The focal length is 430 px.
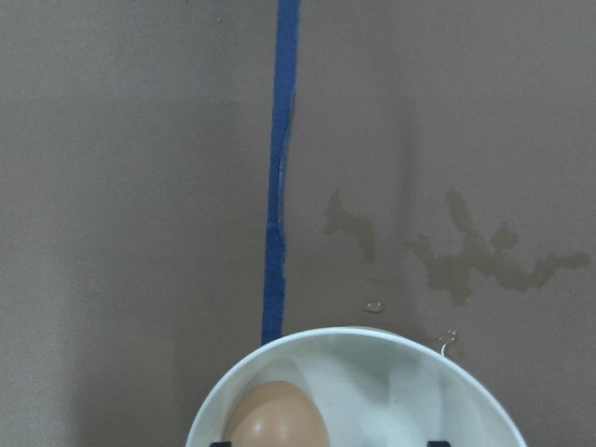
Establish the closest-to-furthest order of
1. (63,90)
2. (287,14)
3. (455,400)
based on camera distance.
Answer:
1. (455,400)
2. (287,14)
3. (63,90)

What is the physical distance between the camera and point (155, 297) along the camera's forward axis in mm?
206

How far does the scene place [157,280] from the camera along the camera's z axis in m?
0.21

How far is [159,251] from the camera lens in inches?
8.07

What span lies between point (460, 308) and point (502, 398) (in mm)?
40

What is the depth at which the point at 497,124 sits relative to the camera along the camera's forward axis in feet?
0.57

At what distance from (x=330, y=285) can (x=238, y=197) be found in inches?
2.23

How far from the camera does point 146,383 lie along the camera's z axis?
0.685 feet

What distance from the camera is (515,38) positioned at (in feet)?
0.56

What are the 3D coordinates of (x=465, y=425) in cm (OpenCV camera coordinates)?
(6.4, 7.6, 16.6)

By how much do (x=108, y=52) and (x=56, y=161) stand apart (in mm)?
59

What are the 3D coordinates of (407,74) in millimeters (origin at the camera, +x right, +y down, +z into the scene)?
(45, -63, 179)

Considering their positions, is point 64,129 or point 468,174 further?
point 64,129

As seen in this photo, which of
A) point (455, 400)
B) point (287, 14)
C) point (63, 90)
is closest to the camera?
point (455, 400)

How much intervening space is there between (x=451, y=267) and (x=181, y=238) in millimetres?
121

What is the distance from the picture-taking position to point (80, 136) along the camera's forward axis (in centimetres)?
21.2

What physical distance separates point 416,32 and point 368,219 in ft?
0.26

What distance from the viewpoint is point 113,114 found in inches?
8.17

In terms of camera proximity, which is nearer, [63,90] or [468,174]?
[468,174]

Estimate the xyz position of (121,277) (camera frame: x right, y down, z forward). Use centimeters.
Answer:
(-8.6, 2.5, 21.0)

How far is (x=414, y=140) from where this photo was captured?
0.18 meters

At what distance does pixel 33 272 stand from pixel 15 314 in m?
0.03
